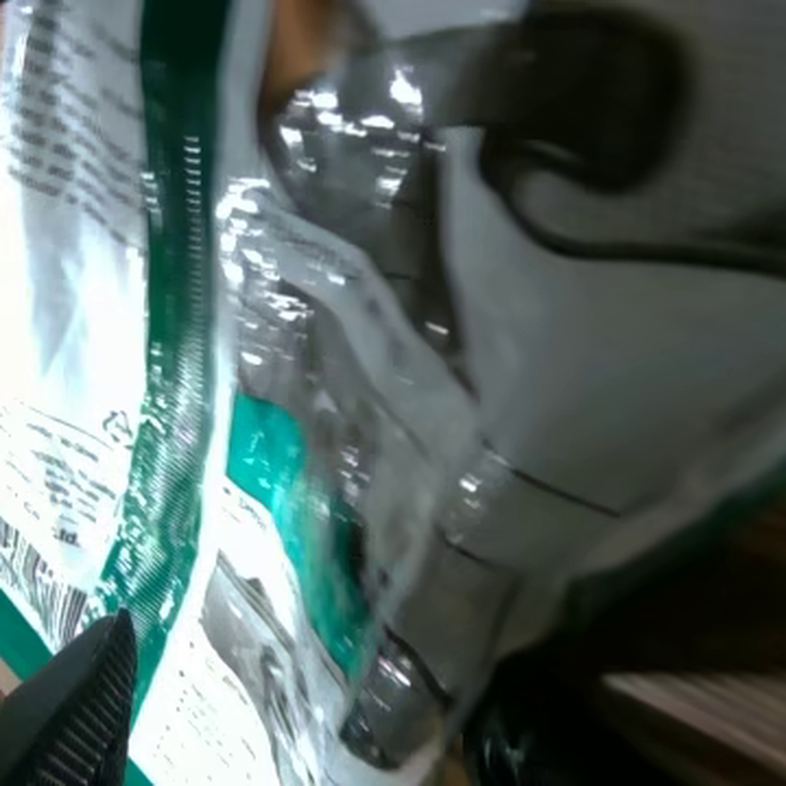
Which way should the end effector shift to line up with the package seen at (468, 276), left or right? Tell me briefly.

From the hand's current position, the package seen at (468, 276) is to the right.

